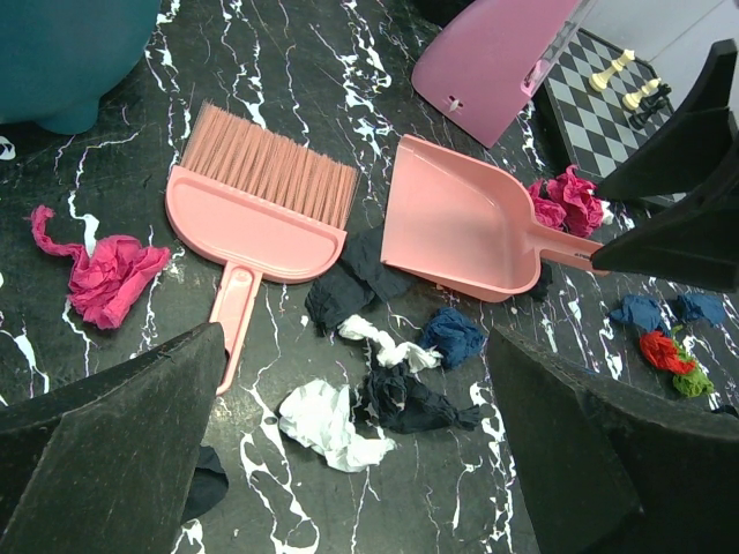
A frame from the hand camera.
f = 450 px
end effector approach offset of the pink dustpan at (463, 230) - 20.2 centimetres
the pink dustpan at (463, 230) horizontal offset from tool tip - 9.0 centimetres right
